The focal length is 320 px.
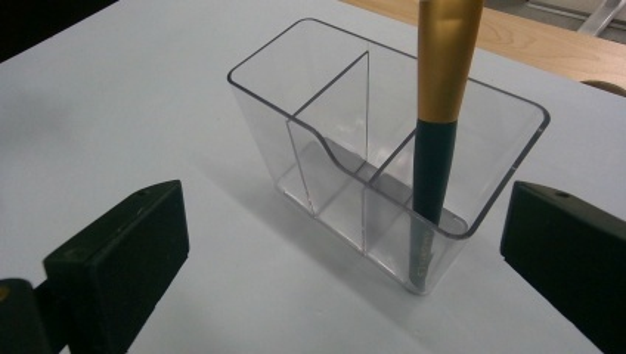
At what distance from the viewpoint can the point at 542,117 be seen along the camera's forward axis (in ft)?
0.386

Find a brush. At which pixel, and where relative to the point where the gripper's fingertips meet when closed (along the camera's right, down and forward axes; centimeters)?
(437, 133), offset (4.4, -2.5, 2.2)

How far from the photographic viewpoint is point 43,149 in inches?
11.62

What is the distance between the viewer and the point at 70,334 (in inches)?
2.31

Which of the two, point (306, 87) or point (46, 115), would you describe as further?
point (46, 115)

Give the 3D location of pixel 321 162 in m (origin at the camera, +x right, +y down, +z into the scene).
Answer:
(0.004, -0.006, 0.143)

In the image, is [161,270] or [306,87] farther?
[306,87]

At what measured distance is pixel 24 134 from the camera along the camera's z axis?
1.017ft

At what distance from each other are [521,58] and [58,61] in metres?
0.505

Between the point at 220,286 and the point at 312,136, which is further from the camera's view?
the point at 220,286

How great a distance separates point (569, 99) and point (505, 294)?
0.168 metres

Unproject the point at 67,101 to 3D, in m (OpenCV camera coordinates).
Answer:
(-0.255, -0.079, 0.331)

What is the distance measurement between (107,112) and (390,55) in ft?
0.946

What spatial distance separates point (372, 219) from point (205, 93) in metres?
0.230

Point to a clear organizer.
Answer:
(384, 139)

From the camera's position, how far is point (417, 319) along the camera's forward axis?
0.177 metres

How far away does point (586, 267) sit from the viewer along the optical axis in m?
0.068

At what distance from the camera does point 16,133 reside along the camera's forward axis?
1.024ft

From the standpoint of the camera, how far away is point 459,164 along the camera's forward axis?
17.6 cm
